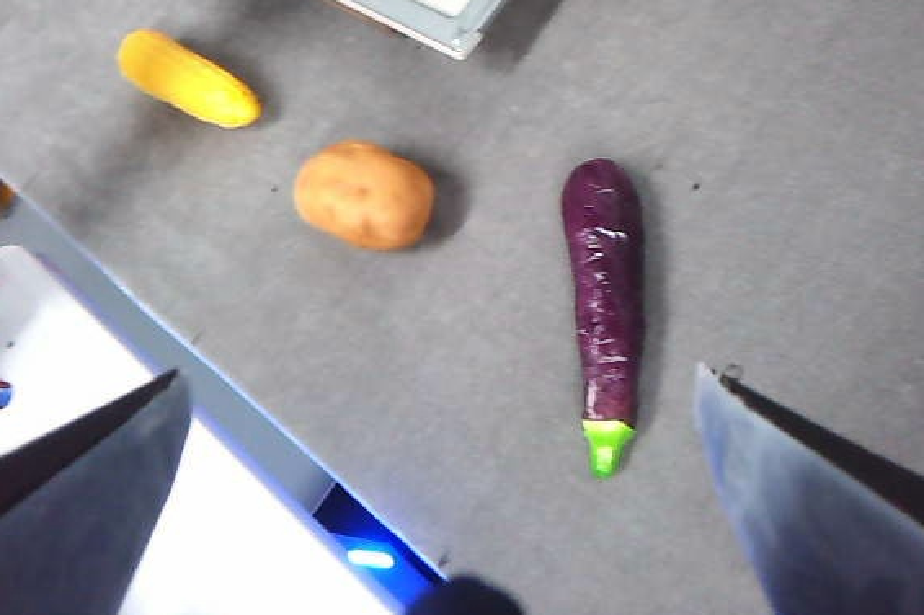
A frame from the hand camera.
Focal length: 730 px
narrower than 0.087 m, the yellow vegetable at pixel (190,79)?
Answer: yes
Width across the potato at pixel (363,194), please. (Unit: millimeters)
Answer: 61 mm
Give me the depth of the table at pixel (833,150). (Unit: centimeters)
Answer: 40.5 cm
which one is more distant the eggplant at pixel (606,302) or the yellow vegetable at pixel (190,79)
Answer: the yellow vegetable
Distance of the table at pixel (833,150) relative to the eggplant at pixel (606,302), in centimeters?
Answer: 15.4 cm
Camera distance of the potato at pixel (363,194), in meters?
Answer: 0.427 m
